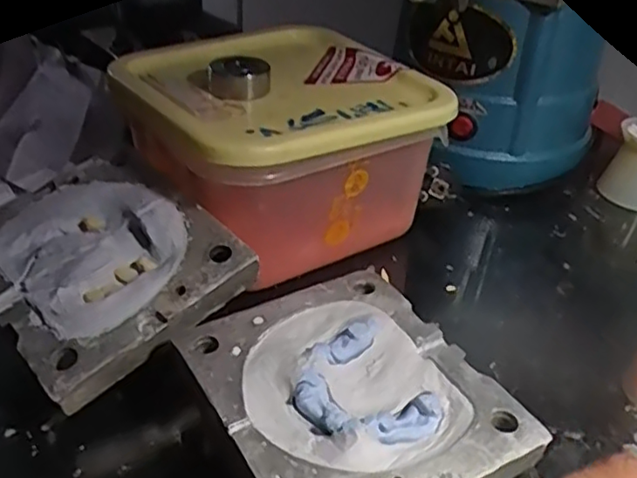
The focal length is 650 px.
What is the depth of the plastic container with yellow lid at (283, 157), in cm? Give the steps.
Endpoints: (114, 99), (458, 99)
True span ≈ 21.6 cm
Span in pixels = 458 - 114 = 344 px
Depth = focal length * true span / span in pixels = 650 * 21.6 / 344 = 40.8 cm
